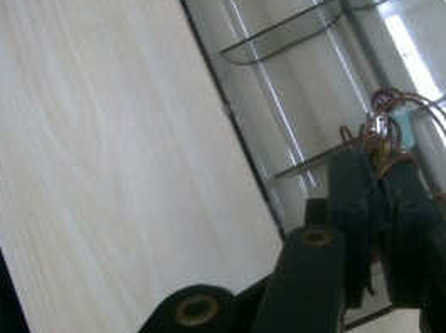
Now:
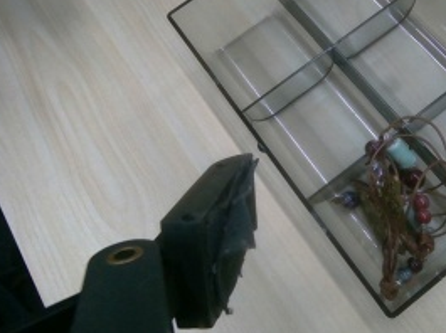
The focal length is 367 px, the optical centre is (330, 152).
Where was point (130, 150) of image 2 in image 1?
[93, 62]
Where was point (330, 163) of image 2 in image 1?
[313, 135]
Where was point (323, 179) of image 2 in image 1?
[300, 153]
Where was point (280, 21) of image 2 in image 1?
out of view
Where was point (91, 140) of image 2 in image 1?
[50, 40]
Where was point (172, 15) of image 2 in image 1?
out of view
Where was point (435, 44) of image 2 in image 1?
out of view
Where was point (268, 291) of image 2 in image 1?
[217, 253]
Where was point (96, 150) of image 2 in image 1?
[55, 53]
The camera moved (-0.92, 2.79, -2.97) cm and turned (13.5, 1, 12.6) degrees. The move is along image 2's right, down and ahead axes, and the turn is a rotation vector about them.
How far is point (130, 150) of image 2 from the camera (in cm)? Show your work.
Same point in image 1: (93, 62)
Lens distortion: small
Without the rotation = (93, 62) rotated by (-13.5, -1, -12.6) degrees = (82, 203)
Disparity in y = 203 - 150 = 53 px
Pixels from centre = 203 - 152 = 51 px
Depth = (focal length * move down - pixels from centre * move ahead) / disparity = (367 * 2.79 - 51 * (-2.97)) / 53 = (1023.93 - (-151.47)) / 53 = 1175.4 / 53 = 22.2 cm
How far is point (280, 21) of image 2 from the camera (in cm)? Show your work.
Same point in image 1: out of view, so can't triangulate
Estimated depth: about 23.4 cm
